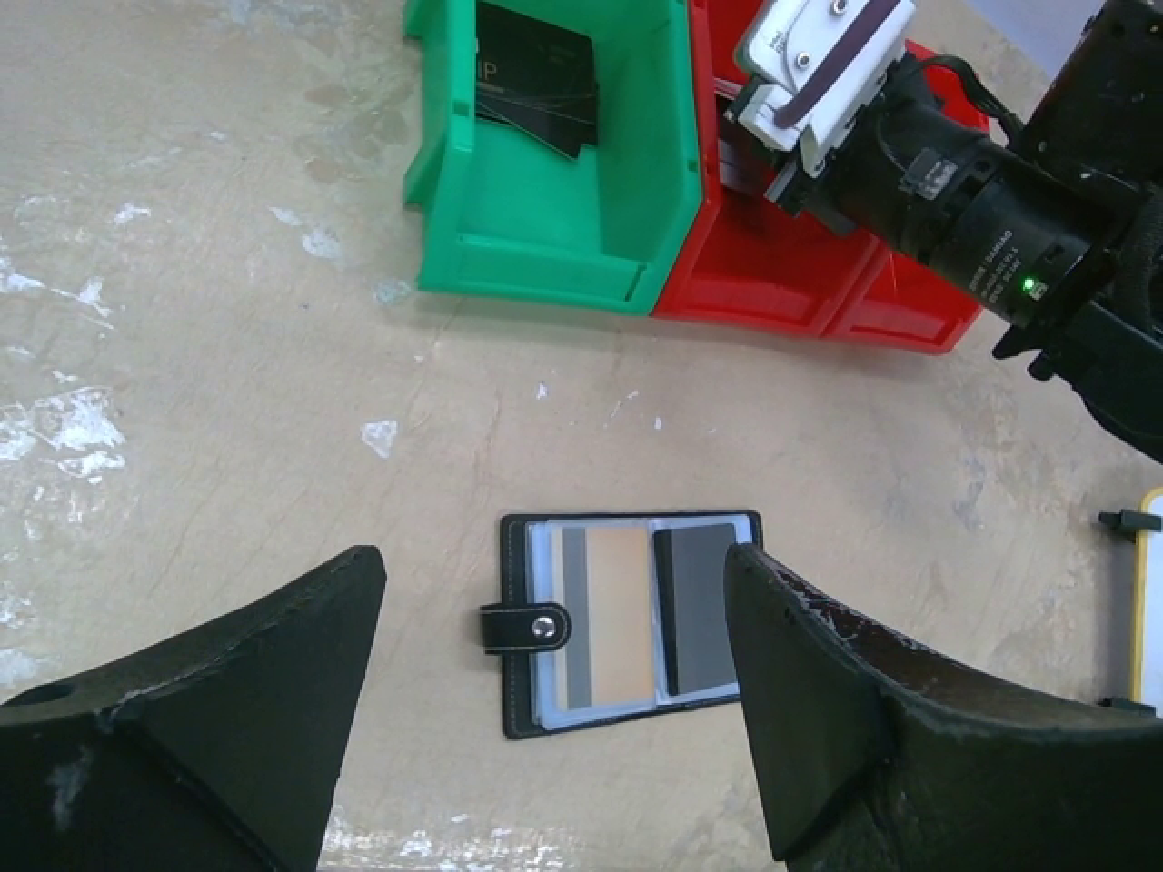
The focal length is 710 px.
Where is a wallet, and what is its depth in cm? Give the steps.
Location: (607, 622)
Edge pixels: (619, 515), (623, 720)
Size in the image = sqrt((623 - 619)^2 + (720 - 515)^2) = 205 px
Actual size ≈ 10.1 cm
Distance = focal length * actual size / size in the image = 710 * 10.1 / 205 = 35.0 cm
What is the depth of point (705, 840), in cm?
36.8
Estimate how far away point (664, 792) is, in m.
0.36
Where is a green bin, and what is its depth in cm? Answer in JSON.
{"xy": [527, 222], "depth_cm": 36.9}
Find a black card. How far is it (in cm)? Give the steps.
Location: (687, 554)
Edge pixels: (693, 529), (708, 688)
Size in the image = sqrt((708 - 693)^2 + (688 - 529)^2) = 160 px
Actual size ≈ 8.4 cm
Distance = focal length * actual size / size in the image = 710 * 8.4 / 160 = 37.3 cm
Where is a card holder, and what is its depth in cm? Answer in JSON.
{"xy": [522, 627], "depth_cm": 30.8}
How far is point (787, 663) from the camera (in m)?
0.10
